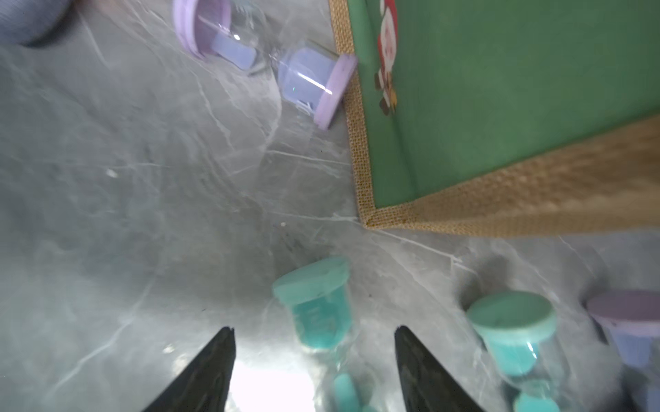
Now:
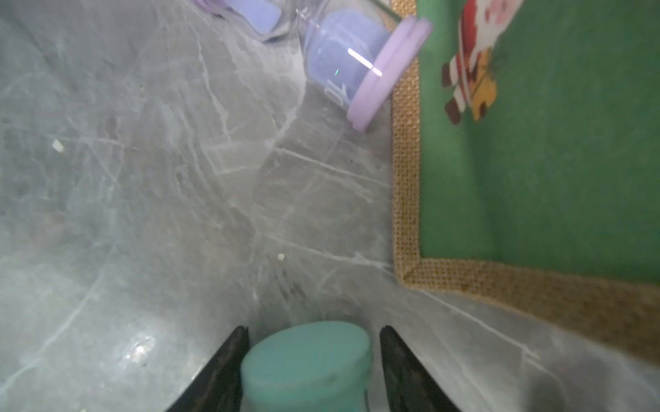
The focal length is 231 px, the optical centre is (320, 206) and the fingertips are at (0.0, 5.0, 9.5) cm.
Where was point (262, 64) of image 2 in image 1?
[247, 91]
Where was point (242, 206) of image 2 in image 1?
[251, 194]
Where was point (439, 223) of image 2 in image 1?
[383, 184]
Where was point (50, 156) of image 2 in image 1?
[108, 181]
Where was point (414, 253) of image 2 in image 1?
[371, 206]
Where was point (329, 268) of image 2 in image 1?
[317, 226]
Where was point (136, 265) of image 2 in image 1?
[185, 246]
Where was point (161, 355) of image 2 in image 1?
[214, 301]
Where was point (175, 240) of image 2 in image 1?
[209, 225]
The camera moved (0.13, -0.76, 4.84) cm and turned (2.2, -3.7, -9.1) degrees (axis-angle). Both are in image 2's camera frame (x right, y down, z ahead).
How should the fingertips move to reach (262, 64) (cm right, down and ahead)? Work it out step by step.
In image 1: (247, 91)
Lens distortion: small
With the camera's turn undone = (247, 91) rotated by (-2.2, 3.7, 9.1) degrees = (282, 95)
Disparity in y = 95 − 64 = 31 px
Pixels from centre = 95 − 206 = -111 px
Depth = (focal length × move down − pixels from centre × move ahead) / disparity = (231 × (-0.76) − (-111) × 4.84) / 31 = (-175.56 − (-537.24)) / 31 = 361.68 / 31 = 11.7 cm
Right of the camera ≈ -2.9 cm
Down from the camera ≈ -6.8 cm
Offset = (right, down, depth) − fingertips = (-2.9, -6.8, 11.7) − (0.0, 5.0, 9.5) = (-2.9, -11.8, 2.2) cm
Between the fingers? no
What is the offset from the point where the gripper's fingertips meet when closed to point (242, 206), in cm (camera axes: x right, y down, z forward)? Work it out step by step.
In image 1: (251, 194)
Lens distortion: small
With the camera's turn undone = (251, 194) rotated by (-2.2, 3.7, 9.1) degrees = (269, 194)
Disparity in x = 269 − 242 = 27 px
Pixels from centre = 269 − 320 = -51 px
Depth = (focal length × move right − pixels from centre × move ahead) / disparity = (231 × 0.13 − (-51) × 4.84) / 27 = (30.03 − (-246.84)) / 27 = 276.87 / 27 = 10.3 cm
Right of the camera = (x − centre x) × depth / focal length = (242 − 320) × 10.3 / 231 = -3.5 cm
Down from the camera = (y − centre y) × depth / focal length = (206 − 206) × 10.3 / 231 = 0.0 cm
Offset = (right, down, depth) − fingertips = (-3.5, 0.0, 10.3) − (0.0, 5.0, 9.5) = (-3.5, -5.0, 0.8) cm
Between the fingers? no
